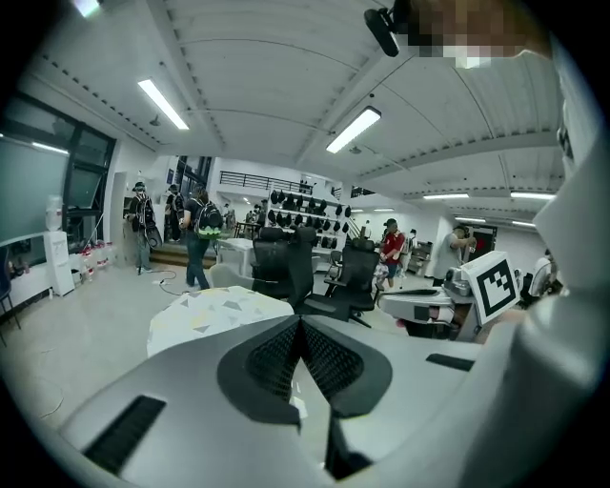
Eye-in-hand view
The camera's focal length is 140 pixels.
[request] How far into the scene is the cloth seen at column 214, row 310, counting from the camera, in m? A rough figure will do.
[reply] 0.63m from the camera.
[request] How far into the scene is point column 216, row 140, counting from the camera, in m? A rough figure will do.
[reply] 2.38m from the camera.
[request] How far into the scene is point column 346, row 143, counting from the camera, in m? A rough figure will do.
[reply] 1.89m from the camera.
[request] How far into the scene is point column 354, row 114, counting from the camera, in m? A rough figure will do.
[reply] 1.51m from the camera.
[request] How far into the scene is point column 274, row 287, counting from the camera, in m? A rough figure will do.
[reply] 1.62m from the camera.
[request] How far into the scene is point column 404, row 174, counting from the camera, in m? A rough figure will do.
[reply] 3.09m from the camera.
